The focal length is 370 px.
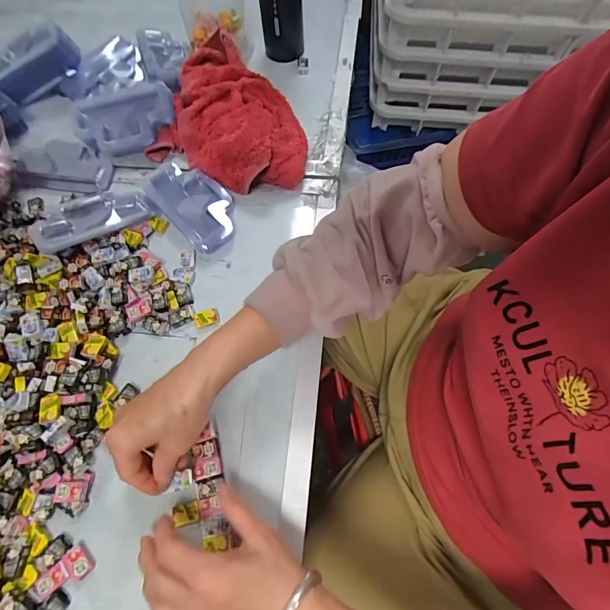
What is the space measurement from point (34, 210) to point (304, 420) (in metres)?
0.446

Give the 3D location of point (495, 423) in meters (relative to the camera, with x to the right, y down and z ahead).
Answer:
(0.132, 0.082, 0.260)

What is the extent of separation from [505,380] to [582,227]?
0.363 feet

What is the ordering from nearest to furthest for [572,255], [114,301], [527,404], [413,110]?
[572,255] → [527,404] → [114,301] → [413,110]

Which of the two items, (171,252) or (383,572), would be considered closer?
(383,572)

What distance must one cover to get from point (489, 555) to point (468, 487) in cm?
6.6

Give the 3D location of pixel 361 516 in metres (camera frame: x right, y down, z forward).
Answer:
(0.062, 0.234, 0.414)

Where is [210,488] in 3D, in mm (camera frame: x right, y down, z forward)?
(-89, 173, 354)

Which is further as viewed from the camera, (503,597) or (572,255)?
(503,597)

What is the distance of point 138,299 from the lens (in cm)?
43.0

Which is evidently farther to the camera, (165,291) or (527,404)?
(165,291)

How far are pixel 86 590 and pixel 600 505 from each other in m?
0.401

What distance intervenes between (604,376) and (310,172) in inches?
16.12

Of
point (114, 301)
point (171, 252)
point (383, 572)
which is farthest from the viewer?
point (171, 252)

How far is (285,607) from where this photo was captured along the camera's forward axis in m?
0.269

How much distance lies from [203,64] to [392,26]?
0.344 meters

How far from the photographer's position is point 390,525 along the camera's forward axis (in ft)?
1.314

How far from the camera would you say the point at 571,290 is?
20.7cm

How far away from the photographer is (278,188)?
1.638 feet

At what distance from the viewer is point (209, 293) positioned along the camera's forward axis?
44.5 cm

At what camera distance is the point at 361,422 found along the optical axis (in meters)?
0.548

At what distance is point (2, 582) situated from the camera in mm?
326

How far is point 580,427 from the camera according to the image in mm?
209
